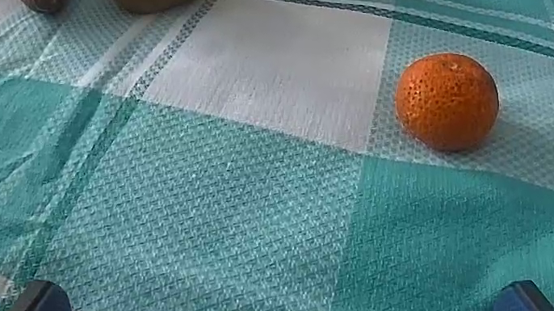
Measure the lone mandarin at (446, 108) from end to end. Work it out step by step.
Real size ≈ 3.0 cm
Opposite edges: (446, 52), (446, 153)
Apparent size = 153 - 52 = 101 px
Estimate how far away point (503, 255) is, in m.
0.118
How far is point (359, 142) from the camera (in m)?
0.147
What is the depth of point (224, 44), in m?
0.181
